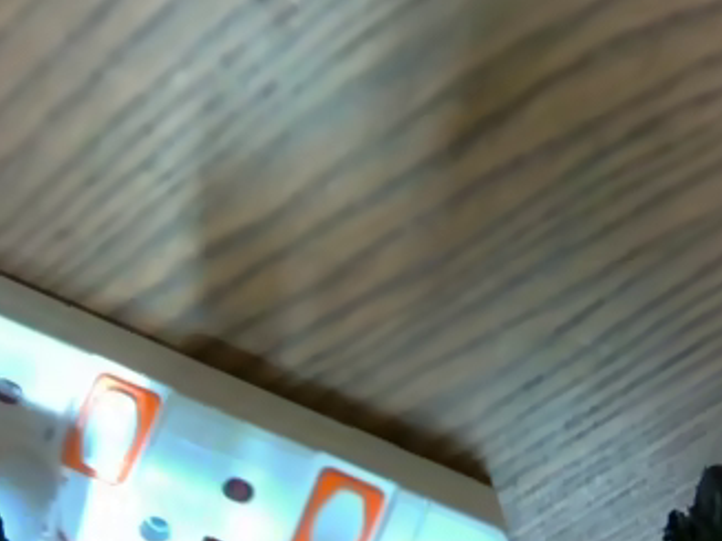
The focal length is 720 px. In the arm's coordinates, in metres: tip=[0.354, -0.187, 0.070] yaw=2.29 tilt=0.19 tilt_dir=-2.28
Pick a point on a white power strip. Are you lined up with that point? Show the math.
White power strip: at (217, 517)
Going straight down, the gripper lands at: (358, 308)
Offset right in the picture ≈ -0.030 m
Offset up in the picture ≈ -0.040 m
Picture right, in the arm's axes = (cos(yaw), sin(yaw)) = (cos(2.29), sin(2.29)) = (-0.659, 0.752)
Picture up, in the arm's axes = (-sin(yaw), cos(yaw)) = (-0.752, -0.659)
Move = offset right × picture right + offset up × picture up = -0.030 × (-0.659, 0.752) + (-0.040) × (-0.752, -0.659) = (0.050, 0.004) m
New position = tip + move = (0.354, -0.187) + (0.050, 0.004) = (0.404, -0.183) m
Distance to move = √(0.050² + 0.004²) = 0.050 m
Lined up (within 0.02 m)? 0.050 ≥ 0.02, so no
